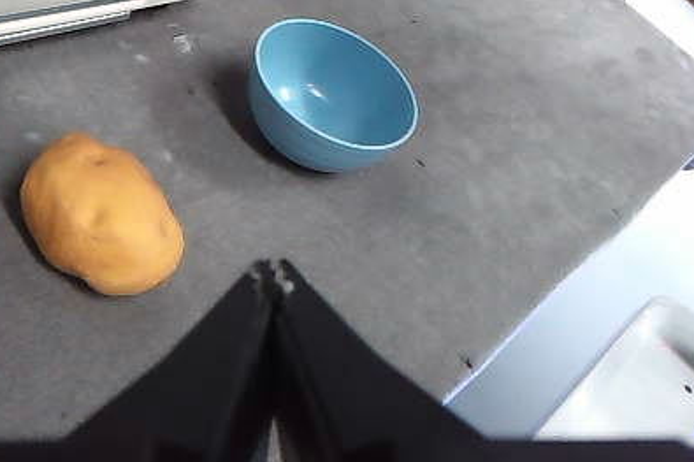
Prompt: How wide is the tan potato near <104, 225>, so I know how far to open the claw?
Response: 6.4 centimetres

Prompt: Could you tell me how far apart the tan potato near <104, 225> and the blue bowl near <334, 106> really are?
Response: 24.1 centimetres

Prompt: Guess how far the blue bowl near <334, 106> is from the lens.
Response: 58.1 centimetres

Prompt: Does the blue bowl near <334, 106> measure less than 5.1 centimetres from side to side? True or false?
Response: false

